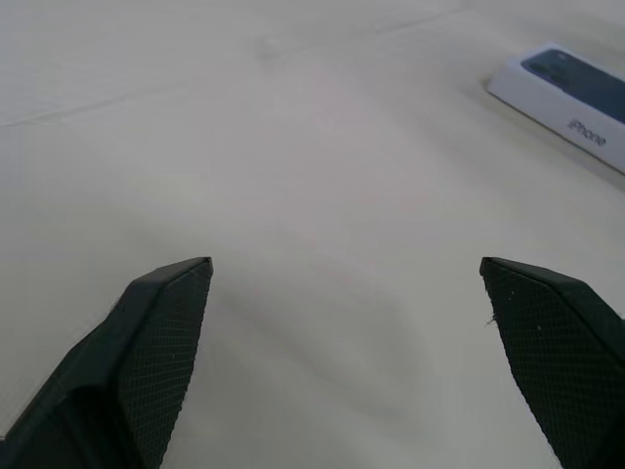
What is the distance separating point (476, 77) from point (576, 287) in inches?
12.20

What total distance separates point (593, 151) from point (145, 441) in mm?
337

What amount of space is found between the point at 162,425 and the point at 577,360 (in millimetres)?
74

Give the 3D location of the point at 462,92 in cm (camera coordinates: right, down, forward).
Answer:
(12.2, -11.8, 31.2)

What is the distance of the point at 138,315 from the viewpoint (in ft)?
0.214

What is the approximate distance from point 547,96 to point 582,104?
25 millimetres

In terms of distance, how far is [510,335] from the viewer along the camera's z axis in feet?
0.290

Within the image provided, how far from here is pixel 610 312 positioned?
0.067m

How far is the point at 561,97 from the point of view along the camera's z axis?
0.953ft

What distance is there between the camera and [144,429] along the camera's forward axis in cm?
6.2

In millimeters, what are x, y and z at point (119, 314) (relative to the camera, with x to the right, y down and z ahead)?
(-33, 13, 65)

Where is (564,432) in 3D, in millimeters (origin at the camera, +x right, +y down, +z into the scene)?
(46, 35, 69)

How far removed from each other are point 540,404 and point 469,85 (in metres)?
0.305

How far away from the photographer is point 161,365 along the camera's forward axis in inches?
2.69

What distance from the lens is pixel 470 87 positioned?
319 millimetres

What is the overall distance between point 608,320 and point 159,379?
78 millimetres

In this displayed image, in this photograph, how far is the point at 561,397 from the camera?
0.228 feet

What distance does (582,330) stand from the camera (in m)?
0.065
